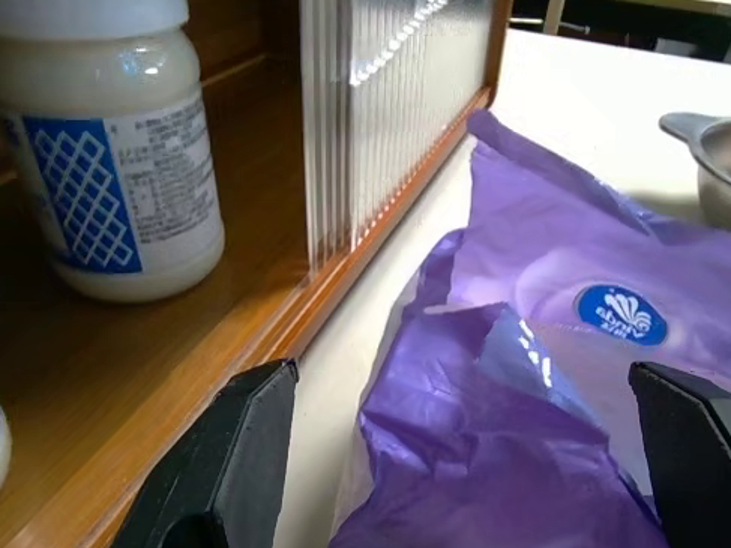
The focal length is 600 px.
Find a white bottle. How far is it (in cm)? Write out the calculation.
Pixel: (90, 69)
Edges: (14, 151), (204, 115)
Apparent size = sqrt((204 - 14)^2 + (151 - 115)^2) = 193 px
Real size ≈ 5.7 cm
Depth = focal length * real size / apparent size = 600 * 5.7 / 193 = 17.7 cm
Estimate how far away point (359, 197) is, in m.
0.227
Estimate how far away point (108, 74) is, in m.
0.169
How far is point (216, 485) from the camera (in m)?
0.070
